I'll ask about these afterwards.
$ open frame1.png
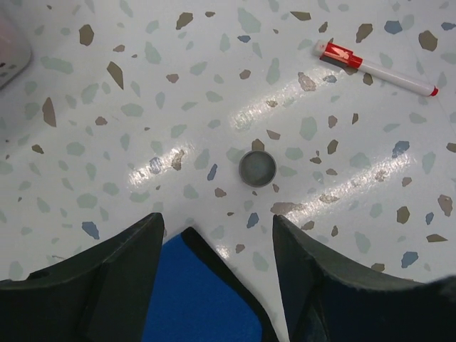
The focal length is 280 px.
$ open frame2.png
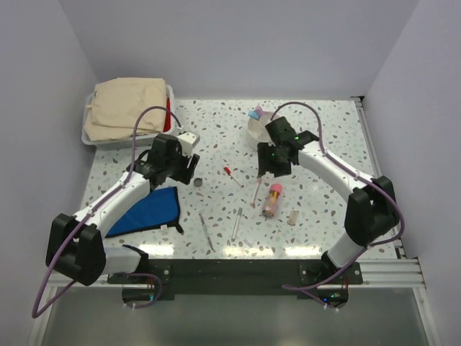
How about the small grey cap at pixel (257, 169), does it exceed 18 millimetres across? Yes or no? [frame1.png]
Yes.

